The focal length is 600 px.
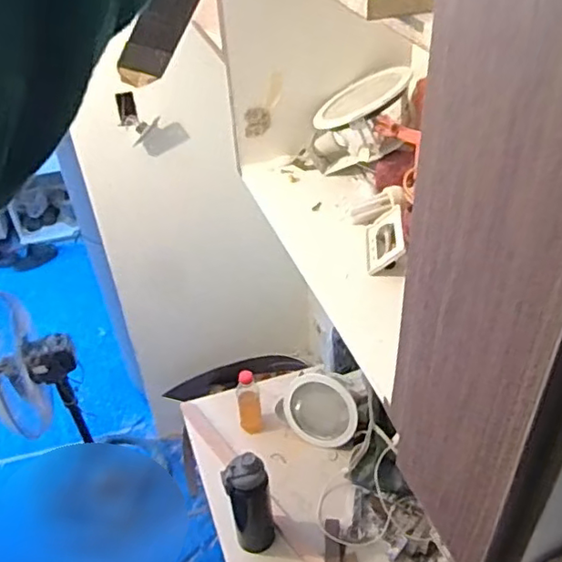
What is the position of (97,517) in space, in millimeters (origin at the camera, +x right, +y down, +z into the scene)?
(-746, 962, 2384)

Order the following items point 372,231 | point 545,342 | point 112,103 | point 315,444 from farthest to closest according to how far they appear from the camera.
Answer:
point 112,103 > point 315,444 > point 372,231 > point 545,342

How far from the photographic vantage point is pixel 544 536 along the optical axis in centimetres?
45.4

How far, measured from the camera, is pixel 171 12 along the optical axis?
309 millimetres

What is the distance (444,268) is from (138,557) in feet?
7.000

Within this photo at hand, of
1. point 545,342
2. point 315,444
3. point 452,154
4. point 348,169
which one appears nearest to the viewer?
point 545,342

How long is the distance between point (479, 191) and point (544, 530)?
10.78 inches

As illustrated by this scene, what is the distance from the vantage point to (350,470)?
1313 mm

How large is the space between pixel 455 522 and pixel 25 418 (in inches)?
70.10

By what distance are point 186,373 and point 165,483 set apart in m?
0.473

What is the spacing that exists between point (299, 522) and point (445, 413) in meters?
0.824

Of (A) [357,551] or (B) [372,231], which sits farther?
(A) [357,551]

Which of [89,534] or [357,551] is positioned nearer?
[357,551]

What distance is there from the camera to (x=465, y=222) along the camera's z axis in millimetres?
412

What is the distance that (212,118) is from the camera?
1894 mm

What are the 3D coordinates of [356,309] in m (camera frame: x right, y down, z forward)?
(0.109, 0.041, 0.853)

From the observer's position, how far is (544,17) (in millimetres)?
313

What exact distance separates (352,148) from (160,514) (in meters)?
1.789

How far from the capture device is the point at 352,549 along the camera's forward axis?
3.894ft

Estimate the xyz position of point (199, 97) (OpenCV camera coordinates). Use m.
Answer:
(-0.231, -0.526, 1.834)

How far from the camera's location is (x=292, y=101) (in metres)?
1.173

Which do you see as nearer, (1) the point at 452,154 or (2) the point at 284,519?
(1) the point at 452,154

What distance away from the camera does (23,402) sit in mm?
1954
